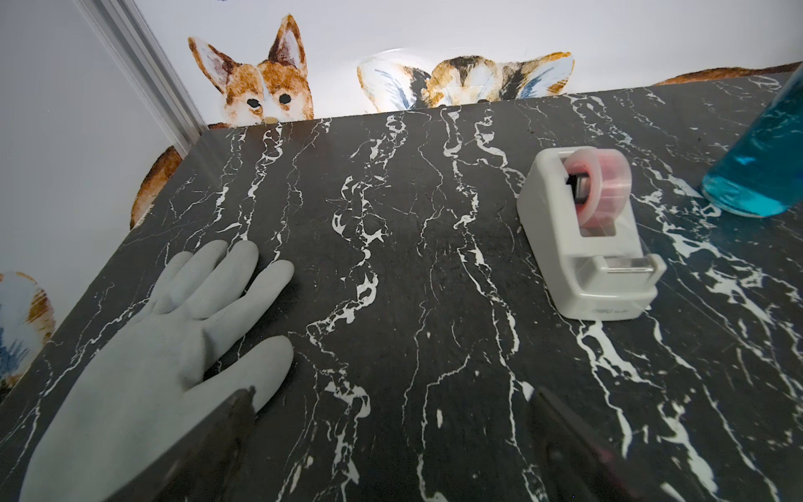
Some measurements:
* **the tape located at (600, 162) left/right of gripper:** Right
* **end effector to the tape located at (600, 162) axial:** 4.7 in
* **tool-frame up/down offset to the tape located at (600, 162):** Up by 2.0 in
